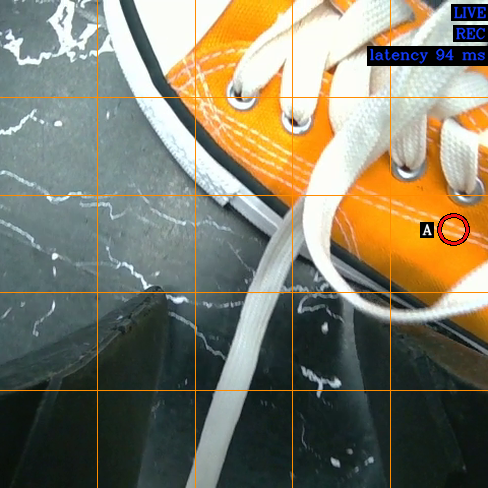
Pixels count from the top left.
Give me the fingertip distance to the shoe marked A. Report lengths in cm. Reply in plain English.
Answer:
About 6.5 cm.
